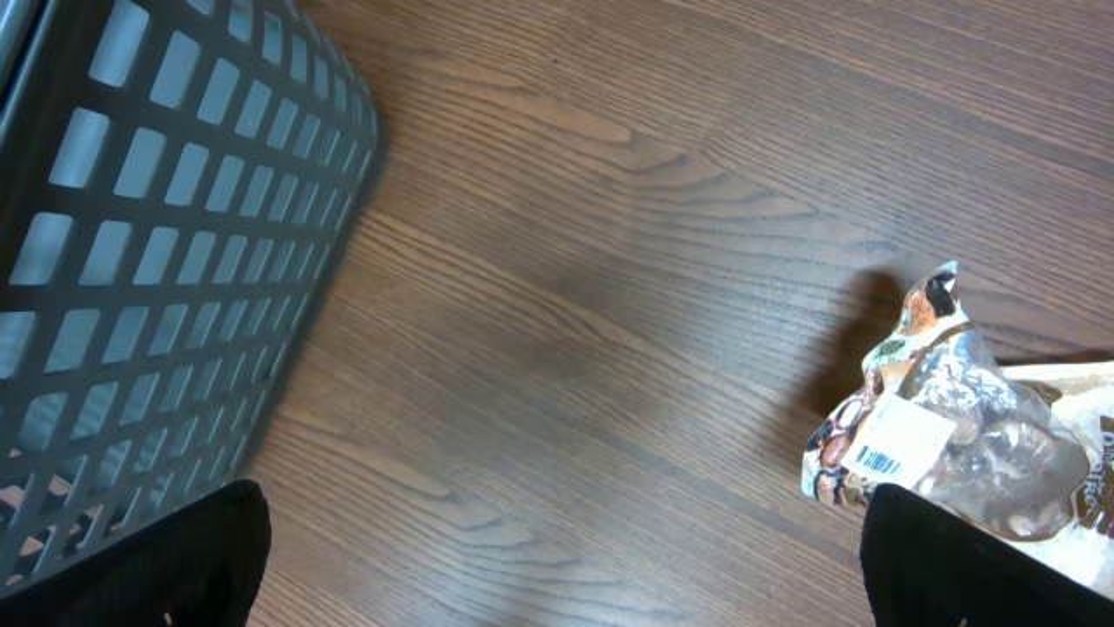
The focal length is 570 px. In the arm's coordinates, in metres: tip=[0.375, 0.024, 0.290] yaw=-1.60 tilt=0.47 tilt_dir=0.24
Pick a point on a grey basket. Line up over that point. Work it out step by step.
Grey basket: at (195, 138)
Going straight down, the gripper lands at: (616, 362)
Offset right in the image ~ -0.171 m
Offset up in the image ~ 0.106 m
Image right, in the arm's axes = (cos(yaw), sin(yaw)) = (cos(-1.60), sin(-1.60)) = (-0.029, -1.000)
Image up, in the arm's axes = (-sin(yaw), cos(yaw)) = (1.000, -0.029)
Move = offset right * image right + offset up * image up = -0.171 * (-0.029, -1.000) + 0.106 * (1.000, -0.029) = (0.111, 0.168) m
Target = tip + move = (0.375, 0.024) + (0.111, 0.168) = (0.486, 0.192) m
Distance to move = sqrt(0.111**2 + 0.168**2) = 0.201 m
Lined up before the move (within 0.02 m)? 0.201 >= 0.02, so no
